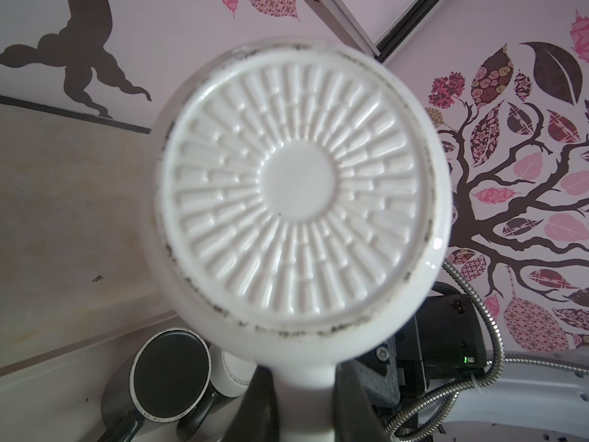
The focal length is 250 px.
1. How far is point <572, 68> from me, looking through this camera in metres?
approx. 0.471 meters
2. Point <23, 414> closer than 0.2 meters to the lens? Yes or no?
no
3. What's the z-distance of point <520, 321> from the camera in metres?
approx. 0.549 meters
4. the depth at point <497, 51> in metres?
approx. 0.545 meters
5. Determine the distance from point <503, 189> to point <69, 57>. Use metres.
approx. 0.896 meters
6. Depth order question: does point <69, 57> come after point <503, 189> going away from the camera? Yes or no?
no
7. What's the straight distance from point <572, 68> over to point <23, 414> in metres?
approx. 0.972 meters
